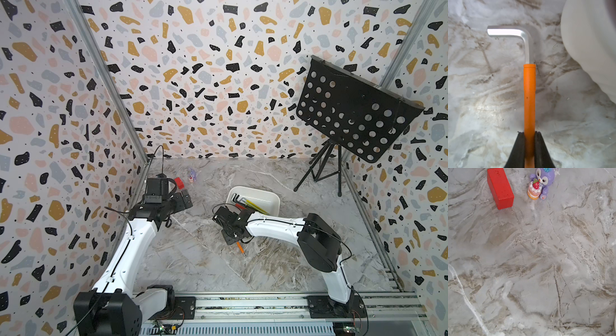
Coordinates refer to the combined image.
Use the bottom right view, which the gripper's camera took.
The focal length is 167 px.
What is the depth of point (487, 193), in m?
0.306
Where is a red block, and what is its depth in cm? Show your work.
Location: (500, 187)
Endpoints: (490, 191), (509, 184)
Apparent size = sqrt((509 - 490)**2 + (191 - 184)**2) = 20 px
True size ~ 3.5 cm
Depth = focal length * true size / apparent size = 167 * 3.5 / 20 = 29.2 cm
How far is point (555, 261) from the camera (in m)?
0.314
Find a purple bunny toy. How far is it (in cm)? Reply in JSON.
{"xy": [543, 174], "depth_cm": 29.2}
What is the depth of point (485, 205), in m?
0.300
